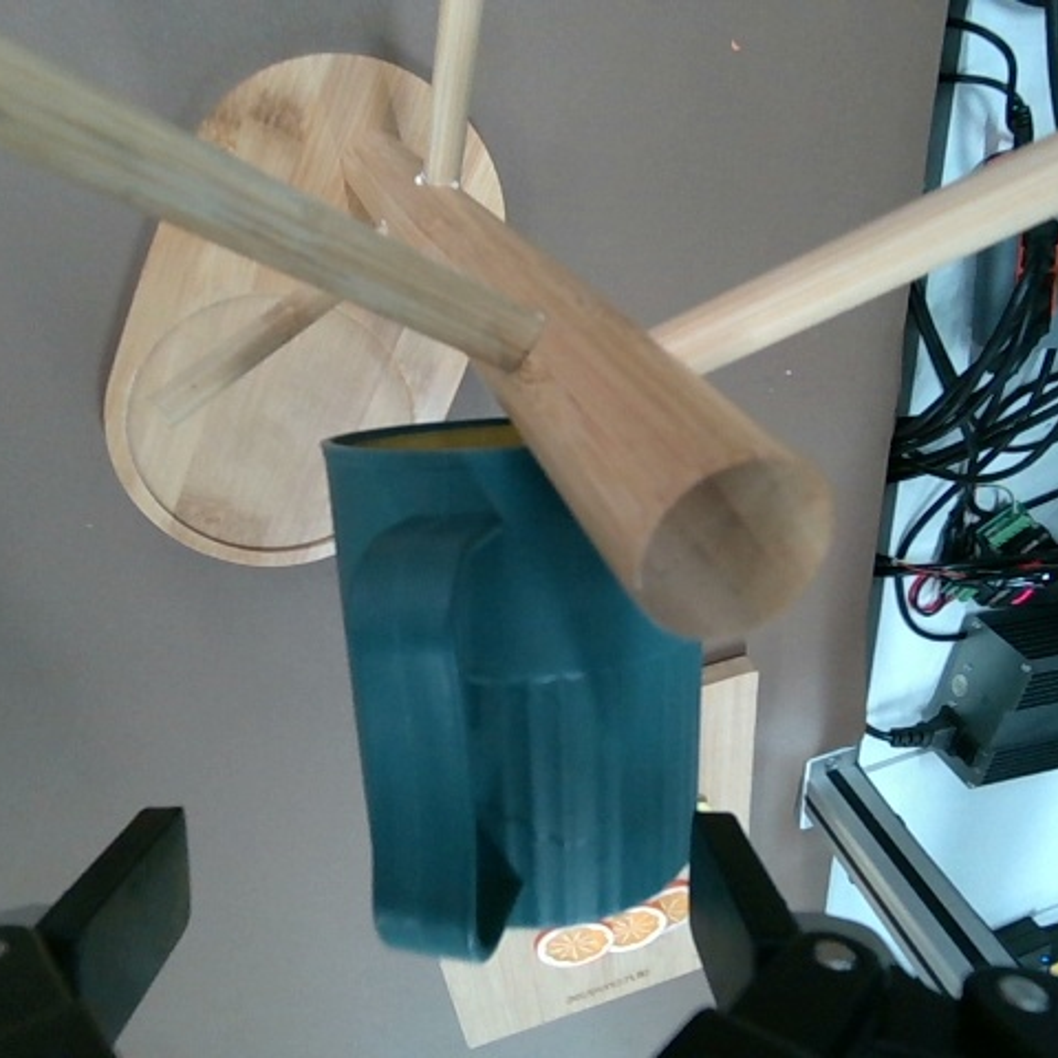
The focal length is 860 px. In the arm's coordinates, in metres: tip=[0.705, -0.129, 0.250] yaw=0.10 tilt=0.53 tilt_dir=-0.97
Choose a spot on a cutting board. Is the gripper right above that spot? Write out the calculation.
Cutting board: at (228, 479)
Going straight down, the gripper lands at: (438, 861)
Error right in the picture ≈ -0.039 m
Error up in the picture ≈ -0.031 m (as if seen from straight overhead; perspective puts the point's pixel above the landing spot)
Picture right, in the arm's axes = (cos(yaw), sin(yaw)) = (cos(0.10), sin(0.10)) = (0.995, 0.100)
Picture up, in the arm's axes = (-sin(yaw), cos(yaw)) = (-0.100, 0.995)
Move = error right × picture right + error up × picture up = -0.039 × (0.995, 0.100) + (-0.031) × (-0.100, 0.995) = (-0.036, -0.035) m
Goal = tip + move = (0.705, -0.129) + (-0.036, -0.035) = (0.669, -0.164) m
Length of the move = √((-0.036)² + (-0.035)²) = 0.050 m
Lined up (within 0.02 m)? 0.050 ≥ 0.02, so no
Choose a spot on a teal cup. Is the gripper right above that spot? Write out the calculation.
Teal cup: at (525, 706)
Going straight down, the gripper lands at: (438, 861)
Error right in the picture ≈ 0.016 m
Error up in the picture ≈ 0.040 m
Picture right, in the arm's axes = (cos(yaw), sin(yaw)) = (cos(0.10), sin(0.10)) = (0.995, 0.100)
Picture up, in the arm's axes = (-sin(yaw), cos(yaw)) = (-0.100, 0.995)
Move = error right × picture right + error up × picture up = 0.016 × (0.995, 0.100) + 0.040 × (-0.100, 0.995) = (0.012, 0.041) m
Goal = tip + move = (0.705, -0.129) + (0.012, 0.041) = (0.717, -0.088) m
Length of the move = √(0.012² + 0.041²) = 0.043 m
Lined up (within 0.02 m)? 0.043 ≥ 0.02, so no
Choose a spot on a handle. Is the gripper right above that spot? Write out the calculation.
Handle: at (444, 882)
Going straight down, the gripper lands at: (438, 861)
Error right in the picture ≈ -0.001 m
Error up in the picture ≈ 0.016 m (as if seen from straight overhead; perspective puts the point's pixel below the landing spot)
Picture right, in the arm's axes = (cos(yaw), sin(yaw)) = (cos(0.10), sin(0.10)) = (0.995, 0.100)
Picture up, in the arm's axes = (-sin(yaw), cos(yaw)) = (-0.100, 0.995)
Move = error right × picture right + error up × picture up = -0.001 × (0.995, 0.100) + 0.016 × (-0.100, 0.995) = (-0.003, 0.016) m
Goal = tip + move = (0.705, -0.129) + (-0.003, 0.016) = (0.702, -0.113) m
Length of the move = √((-0.003)² + 0.016²) = 0.016 m
Lined up (within 0.02 m)? 0.016 < 0.02, so yes
